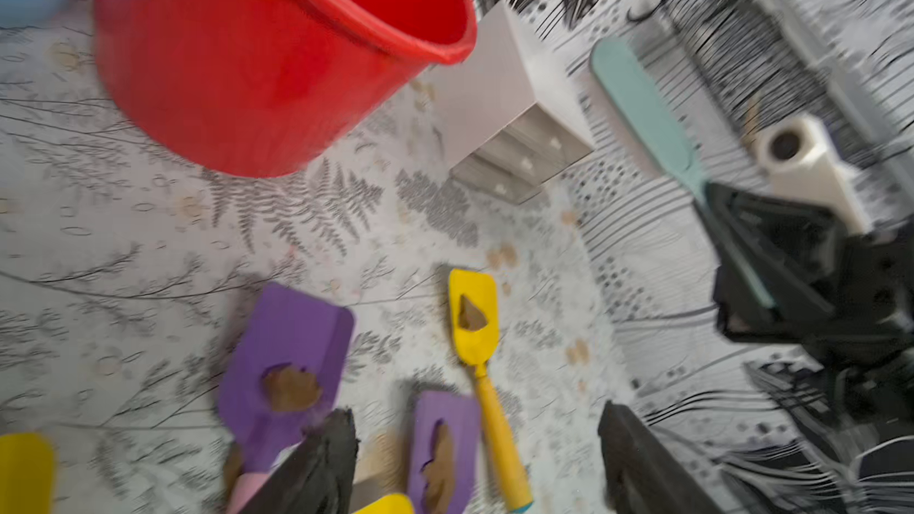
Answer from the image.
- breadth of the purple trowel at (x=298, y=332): 6.9cm.
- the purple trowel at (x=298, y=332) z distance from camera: 25.6cm.
